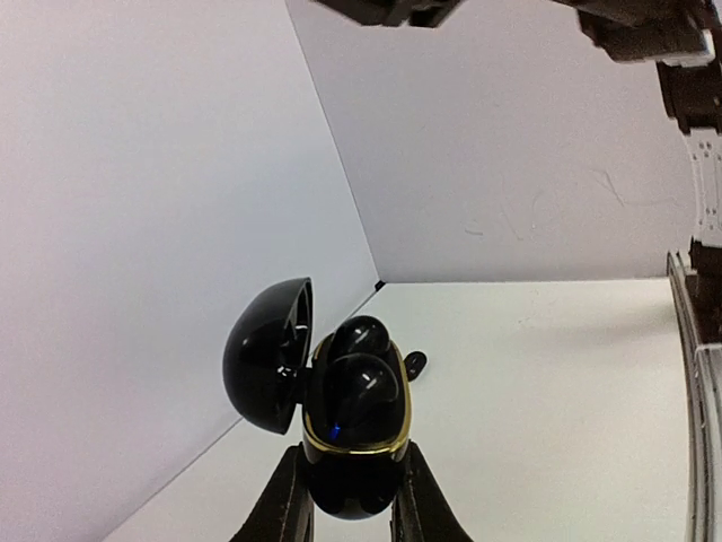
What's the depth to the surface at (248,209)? Roughly 738 mm
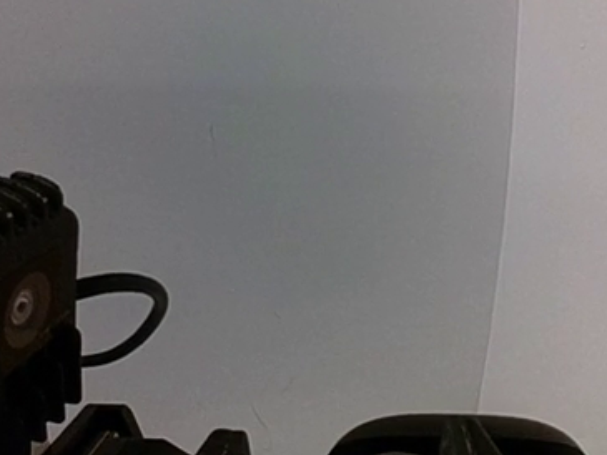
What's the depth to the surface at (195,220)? Roughly 478 mm
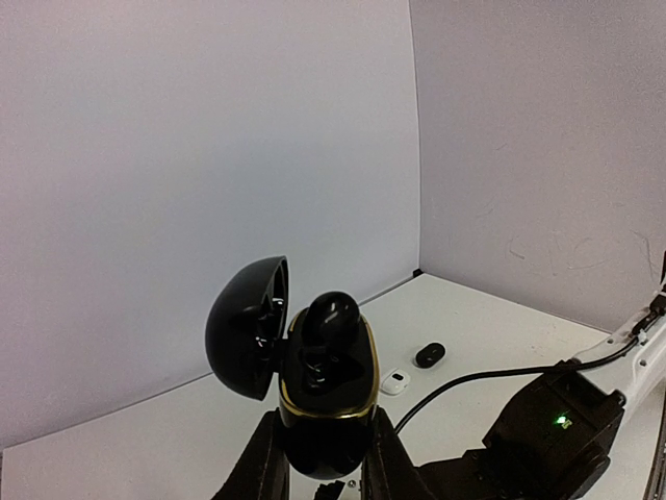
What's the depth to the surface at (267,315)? Roughly 89 mm
